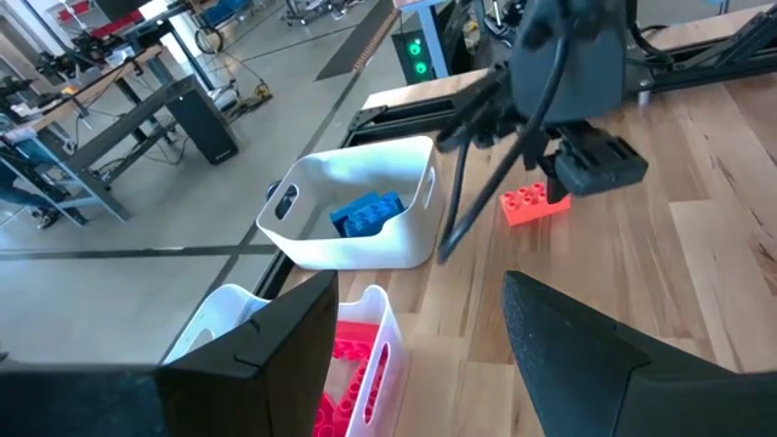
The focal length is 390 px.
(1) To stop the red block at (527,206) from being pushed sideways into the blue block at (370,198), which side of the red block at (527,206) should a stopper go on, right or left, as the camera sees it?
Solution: Left
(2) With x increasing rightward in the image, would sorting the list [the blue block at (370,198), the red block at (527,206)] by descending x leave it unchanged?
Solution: No
